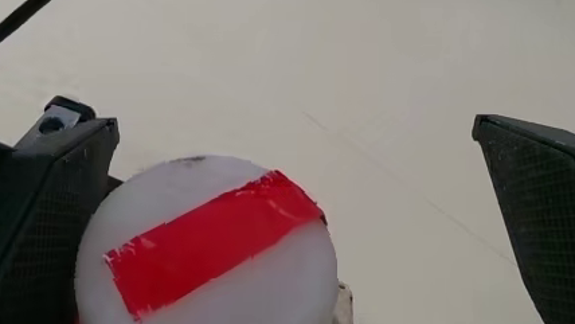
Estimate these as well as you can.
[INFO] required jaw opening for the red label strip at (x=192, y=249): 0.011 metres
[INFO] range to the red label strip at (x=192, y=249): 0.081 metres
